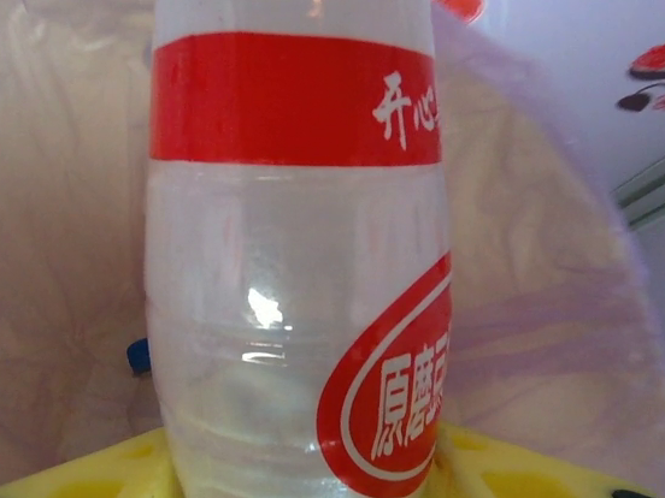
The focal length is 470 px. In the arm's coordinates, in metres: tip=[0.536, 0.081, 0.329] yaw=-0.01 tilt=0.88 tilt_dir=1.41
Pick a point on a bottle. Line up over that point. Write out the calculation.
Bottle: pixel (290, 276)
Going straight down, the gripper lands at: (302, 446)
Gap right in the image ≈ -0.009 m
Gap up in the image ≈ 0.018 m
Image right, in the arm's axes = (cos(yaw), sin(yaw)) = (cos(-0.01), sin(-0.01)) = (1.000, -0.010)
Image up, in the arm's axes = (-sin(yaw), cos(yaw)) = (0.010, 1.000)
Move = gap right × image right + gap up × image up = -0.009 × (1.000, -0.010) + 0.018 × (0.010, 1.000) = (-0.009, 0.018) m
New position = tip + move = (0.536, 0.081) + (-0.009, 0.018) = (0.527, 0.099) m
Distance to move = √((-0.009)² + 0.018²) = 0.02012 m
Lined up to begin with (within 0.02 m)? 0.02012 ≥ 0.02, so no
